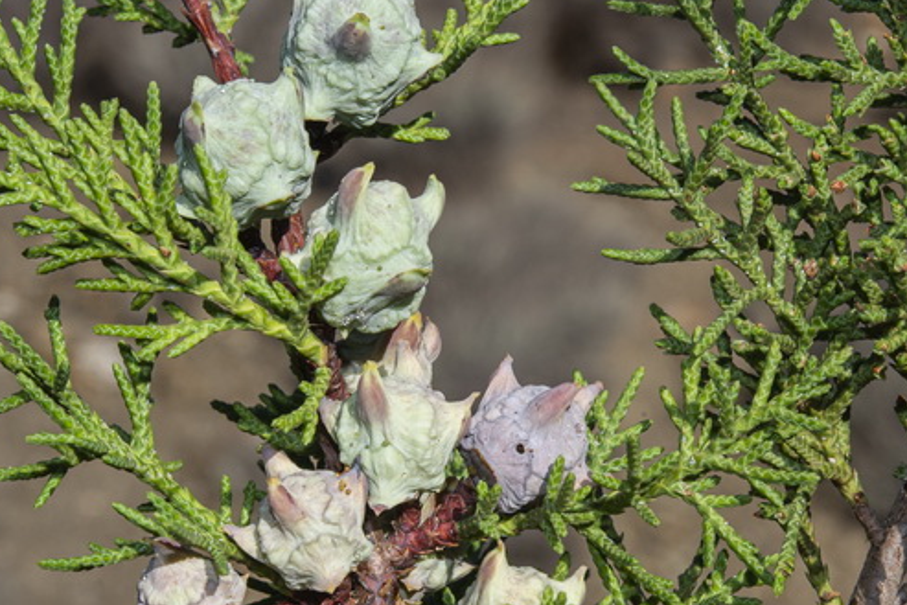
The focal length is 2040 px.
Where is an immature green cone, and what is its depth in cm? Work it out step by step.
Pixel: (398, 420)
Edges: (387, 508), (416, 315)
Span in pixels = √((416 - 387)² + (508 - 315)²) = 195 px
True span ≈ 2.2 cm
Depth = focal length · true span / span in pixels = 2040 · 2.2 / 195 = 23.0 cm
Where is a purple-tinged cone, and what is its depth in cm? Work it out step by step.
Pixel: (528, 434)
Edges: (493, 480), (571, 383)
Span in pixels = √((571 - 493)² + (480 - 383)²) = 124 px
True span ≈ 1.4 cm
Depth = focal length · true span / span in pixels = 2040 · 1.4 / 124 = 23.0 cm
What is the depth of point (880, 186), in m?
0.27
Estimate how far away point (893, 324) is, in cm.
26.1
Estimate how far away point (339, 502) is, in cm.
22.9
